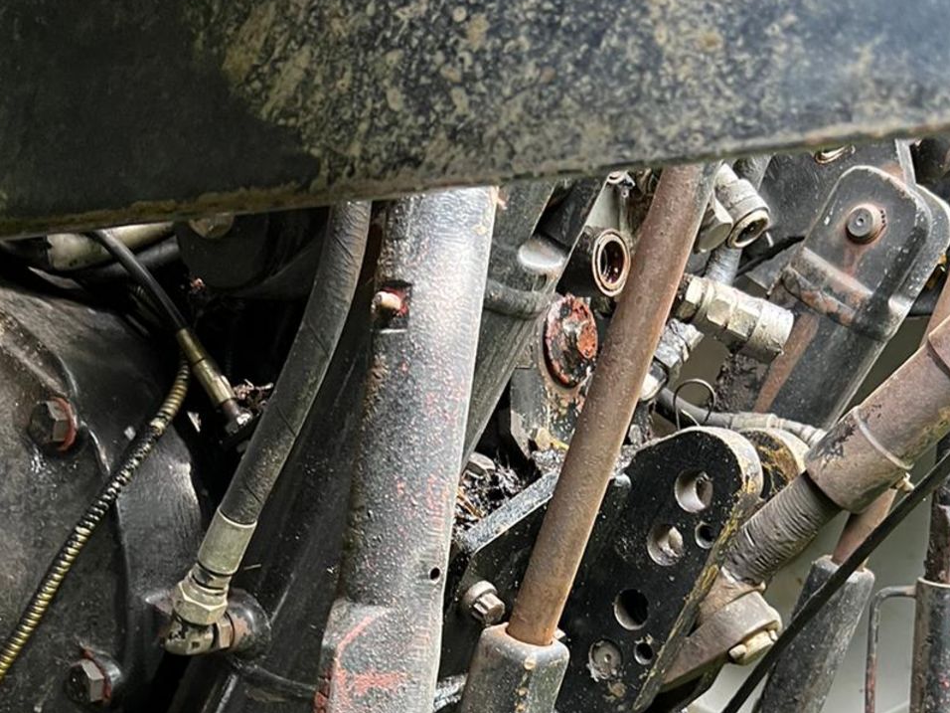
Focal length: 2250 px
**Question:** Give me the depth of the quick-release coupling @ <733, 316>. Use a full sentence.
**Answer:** The camera is separated from the quick-release coupling @ <733, 316> by 55.1 inches.

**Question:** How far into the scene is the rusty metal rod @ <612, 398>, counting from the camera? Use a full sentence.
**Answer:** The depth at the rusty metal rod @ <612, 398> is 41.3 inches.

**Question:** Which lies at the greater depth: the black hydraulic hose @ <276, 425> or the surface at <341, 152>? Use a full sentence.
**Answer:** Comparing the surface at <341, 152> and the black hydraulic hose @ <276, 425>, the more distant object is the black hydraulic hose @ <276, 425>.

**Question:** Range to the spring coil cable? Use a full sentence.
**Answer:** Relative to the camera, the spring coil cable sits at a depth of 45.2 inches.

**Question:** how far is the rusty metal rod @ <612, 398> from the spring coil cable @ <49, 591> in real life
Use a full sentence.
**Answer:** distance from the spring coil cable @ <49, 591> to the rusty metal rod @ <612, 398> is roughly 12.3 inches

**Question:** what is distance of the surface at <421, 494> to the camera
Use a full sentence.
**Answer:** Relative to the camera, the surface at <421, 494> sits at a depth of 38.1 inches.

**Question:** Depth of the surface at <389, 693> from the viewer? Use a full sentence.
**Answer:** The distance between the lens and the surface at <389, 693> is 37.6 inches.

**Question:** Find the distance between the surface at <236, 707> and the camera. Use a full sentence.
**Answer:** Relative to the camera, the surface at <236, 707> sits at a depth of 45.5 inches.

